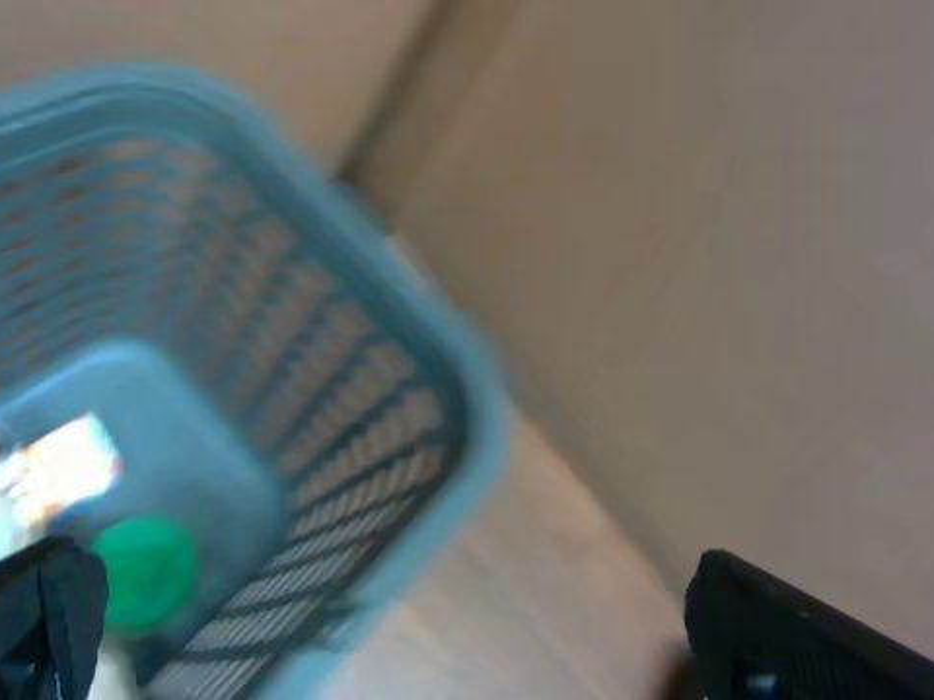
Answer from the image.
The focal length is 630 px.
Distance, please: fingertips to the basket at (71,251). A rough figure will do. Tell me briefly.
My estimate: 15 inches.
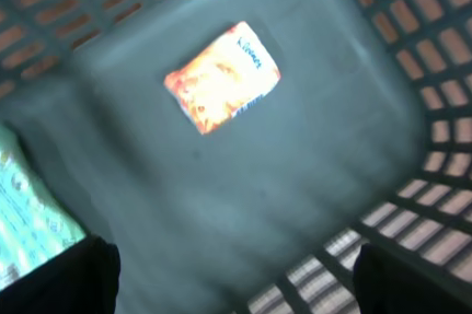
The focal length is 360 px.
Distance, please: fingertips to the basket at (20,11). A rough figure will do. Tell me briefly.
My estimate: 7 inches.
